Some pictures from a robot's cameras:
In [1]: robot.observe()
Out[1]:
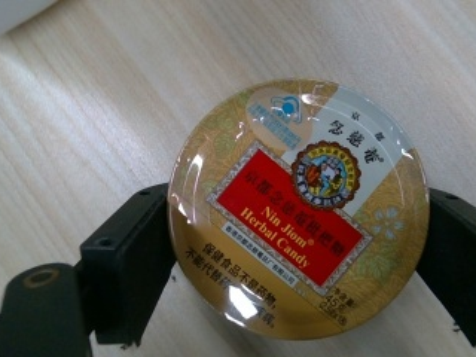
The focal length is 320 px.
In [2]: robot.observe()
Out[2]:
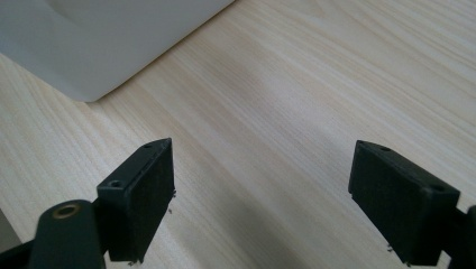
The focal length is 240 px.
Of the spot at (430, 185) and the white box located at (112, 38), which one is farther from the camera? It's the white box located at (112, 38).
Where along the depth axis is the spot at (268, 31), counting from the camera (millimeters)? Around 177 mm.
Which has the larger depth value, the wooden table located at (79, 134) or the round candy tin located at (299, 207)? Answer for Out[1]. The more distant is the wooden table.
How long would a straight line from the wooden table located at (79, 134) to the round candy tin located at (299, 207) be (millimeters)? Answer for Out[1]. approx 79 mm
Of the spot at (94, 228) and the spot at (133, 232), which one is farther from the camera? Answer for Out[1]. The spot at (94, 228) is deeper.
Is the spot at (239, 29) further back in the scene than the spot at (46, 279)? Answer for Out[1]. yes
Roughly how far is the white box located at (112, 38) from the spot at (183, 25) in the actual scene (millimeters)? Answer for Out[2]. Roughly 48 mm.
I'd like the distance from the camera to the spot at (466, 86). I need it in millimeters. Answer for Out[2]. Roughly 156 mm.
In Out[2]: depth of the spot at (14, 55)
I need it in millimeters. Its depth is about 111 mm.
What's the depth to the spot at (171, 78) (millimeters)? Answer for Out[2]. Somewhere near 166 mm.
